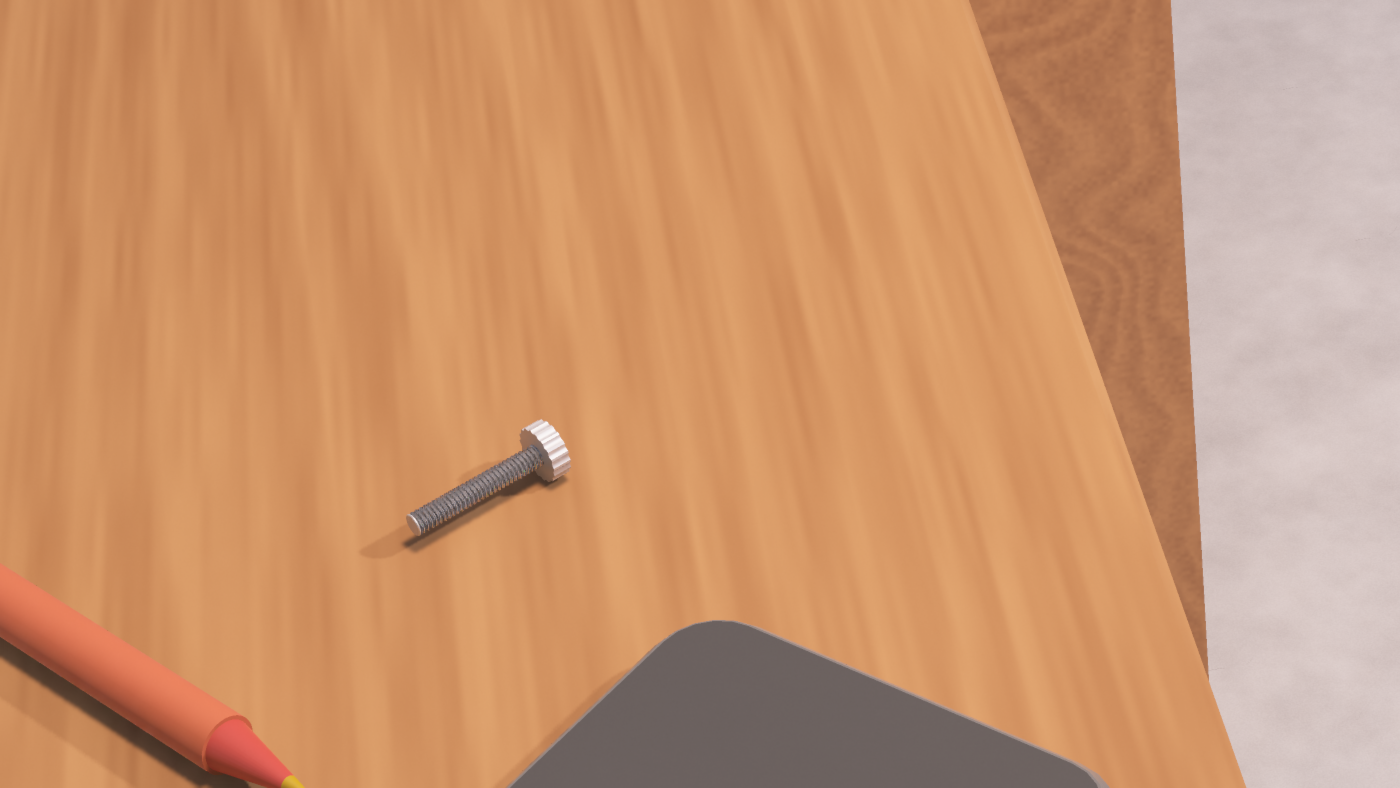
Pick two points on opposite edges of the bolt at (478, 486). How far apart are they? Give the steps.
Real span ≈ 2.8 cm
Edge pixels: (409, 525), (562, 440)
Apparent span = √((562 − 409)² + (525 − 440)²) = 175 px
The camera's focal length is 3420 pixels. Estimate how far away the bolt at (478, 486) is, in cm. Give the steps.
Depth = focal length × real span ÷ apparent span = 3420 × 2.8 ÷ 175 = 54.7 cm
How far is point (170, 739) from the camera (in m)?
0.500
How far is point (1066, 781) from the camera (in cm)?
46.5
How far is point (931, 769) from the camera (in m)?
0.471
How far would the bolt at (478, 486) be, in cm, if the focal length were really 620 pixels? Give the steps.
Depth = focal length × real span ÷ apparent span = 620 × 2.8 ÷ 175 = 9.9 cm
